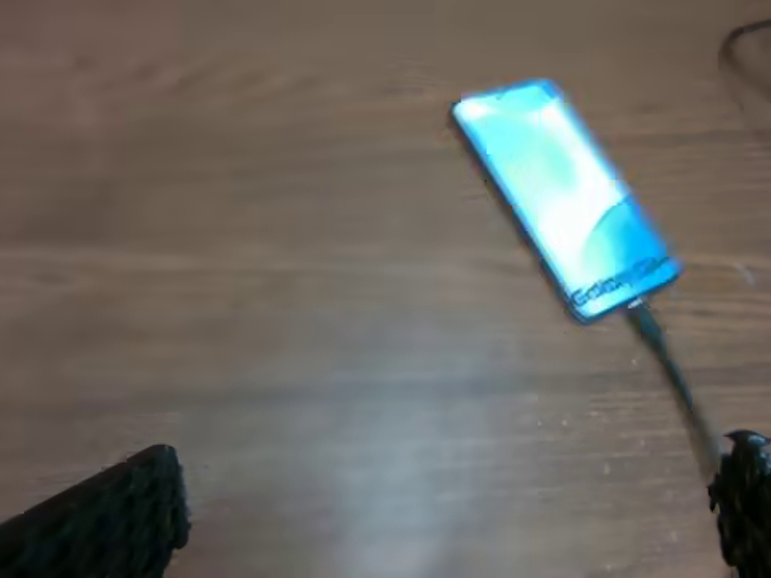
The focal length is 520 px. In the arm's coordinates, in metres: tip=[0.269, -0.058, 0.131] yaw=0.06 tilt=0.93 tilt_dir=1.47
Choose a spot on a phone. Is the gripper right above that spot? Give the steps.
Phone: pixel (569, 201)
Spot straight below the gripper: (361, 515)
Gap right in the image ≈ 0.108 m
Gap up in the image ≈ 0.171 m
Image right, in the arm's axes = (cos(yaw), sin(yaw)) = (cos(0.06), sin(0.06)) = (0.998, 0.060)
Image up, in the arm's axes = (-sin(yaw), cos(yaw)) = (-0.060, 0.998)
Move = gap right × image right + gap up × image up = 0.108 × (0.998, 0.060) + 0.171 × (-0.060, 0.998) = (0.098, 0.177) m
Target = tip + move = (0.269, -0.058) + (0.098, 0.177) = (0.367, 0.119) m
Distance to move = √(0.098² + 0.177²) = 0.202 m
Lined up (within 0.02 m)? 0.202 ≥ 0.02, so no
